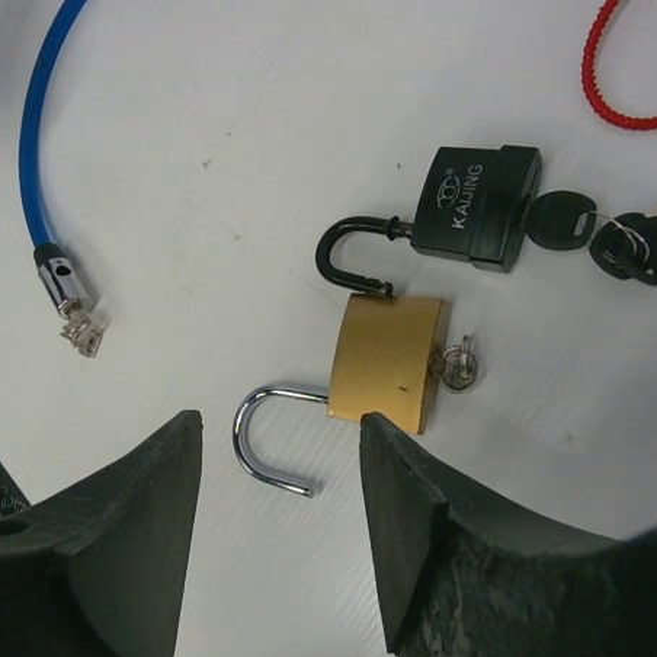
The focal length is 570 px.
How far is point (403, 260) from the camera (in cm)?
30.2
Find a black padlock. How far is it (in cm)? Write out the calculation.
Position in the image: (476, 196)
Opposite edges: (320, 240), (534, 197)
Span in the image = sqrt((534 - 320)^2 + (240 - 197)^2) = 218 px
Physical span ≈ 10.9 cm
Depth = focal length * physical span / span in the image = 570 * 10.9 / 218 = 28.5 cm
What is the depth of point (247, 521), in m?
0.32
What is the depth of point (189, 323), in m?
0.36
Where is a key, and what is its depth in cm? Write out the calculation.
Position in the image: (560, 218)
Opposite edges: (526, 213), (593, 227)
Span in the image = sqrt((593 - 526)^2 + (227 - 213)^2) = 68 px
Physical span ≈ 2.8 cm
Depth = focal length * physical span / span in the image = 570 * 2.8 / 68 = 23.5 cm
